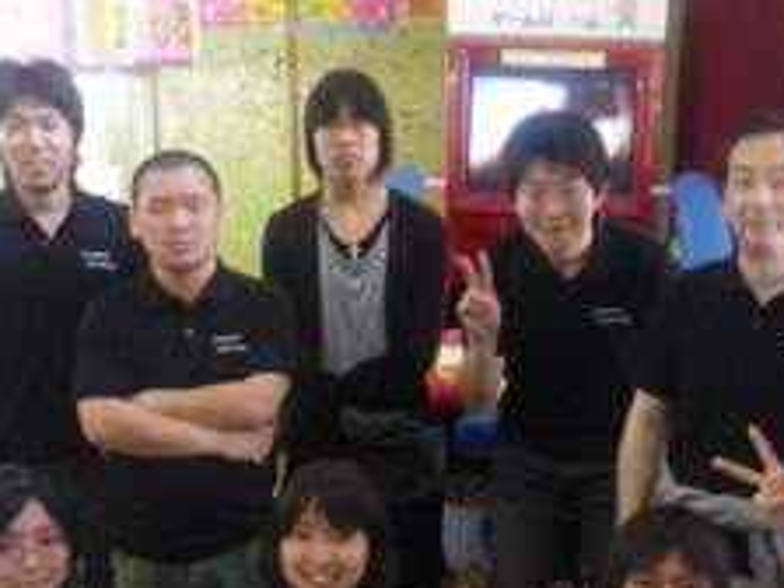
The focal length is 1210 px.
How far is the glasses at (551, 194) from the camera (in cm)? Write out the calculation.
Edges: (514, 196), (596, 194)
Actual size ≈ 14.9 cm
Apparent size = √((596 - 514)² + (196 - 194)²) = 82 px
Distance from the camera = focal length · actual size / apparent size = 1210 · 14.9 / 82 = 219.9 cm
